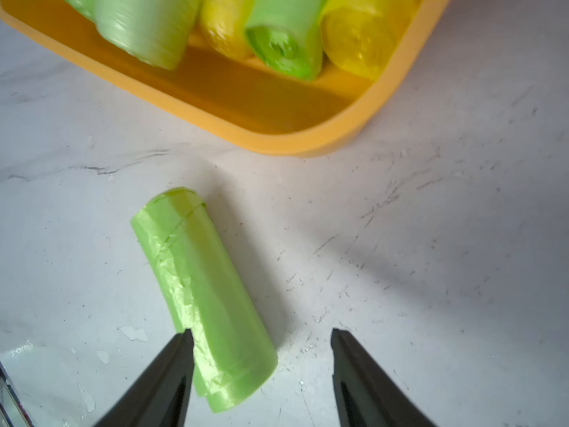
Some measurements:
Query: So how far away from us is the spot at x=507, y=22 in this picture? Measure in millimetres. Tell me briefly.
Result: Around 145 millimeters.
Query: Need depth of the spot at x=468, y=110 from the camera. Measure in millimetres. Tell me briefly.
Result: That's 148 millimeters.
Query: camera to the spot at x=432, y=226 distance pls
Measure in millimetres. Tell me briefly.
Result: Roughly 151 millimeters from the viewpoint.
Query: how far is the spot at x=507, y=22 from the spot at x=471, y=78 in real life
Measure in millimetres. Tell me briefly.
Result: That's roughly 31 millimeters.
